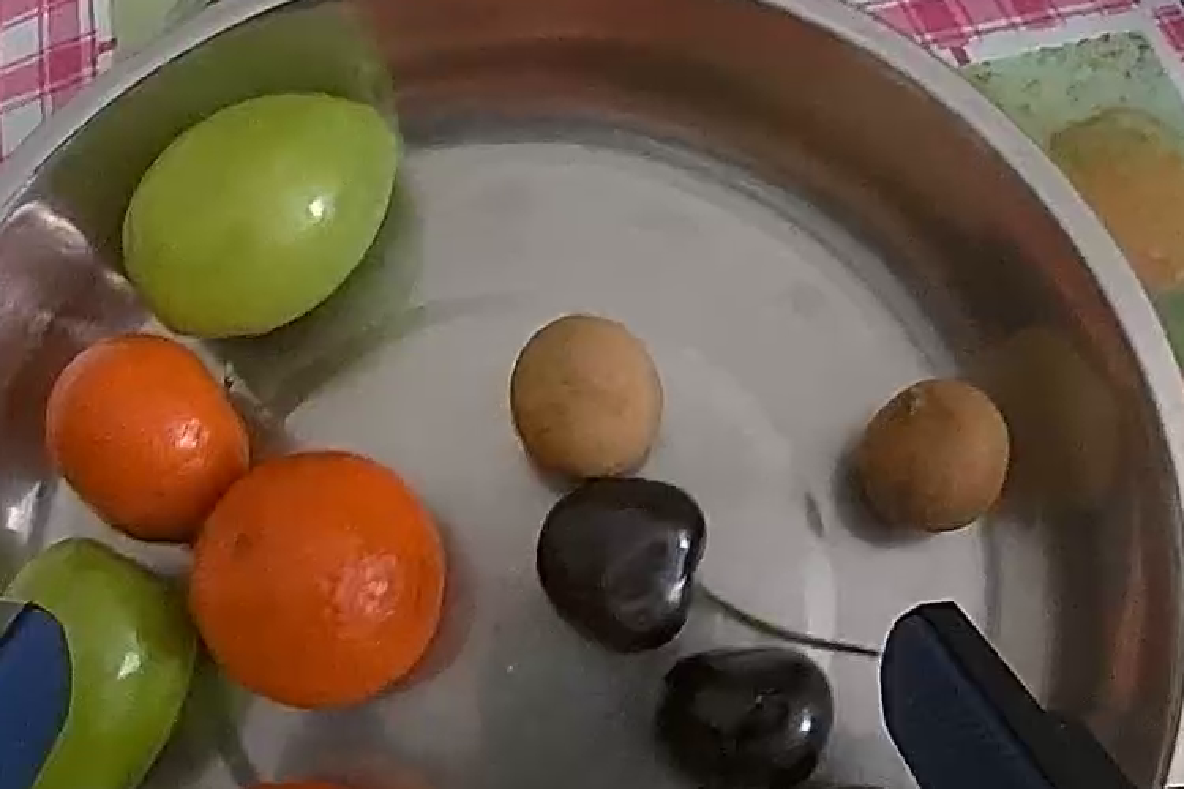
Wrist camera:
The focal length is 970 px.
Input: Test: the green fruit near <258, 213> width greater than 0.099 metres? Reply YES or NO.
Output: NO
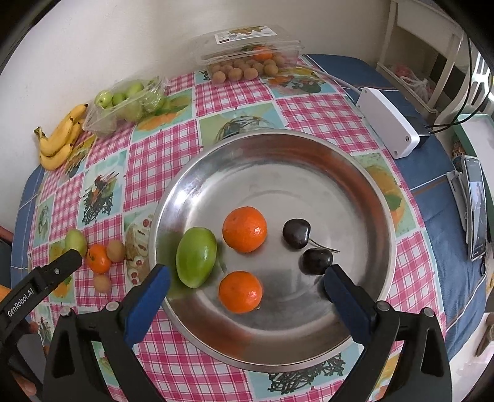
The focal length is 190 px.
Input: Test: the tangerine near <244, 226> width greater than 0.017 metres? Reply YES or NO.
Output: YES
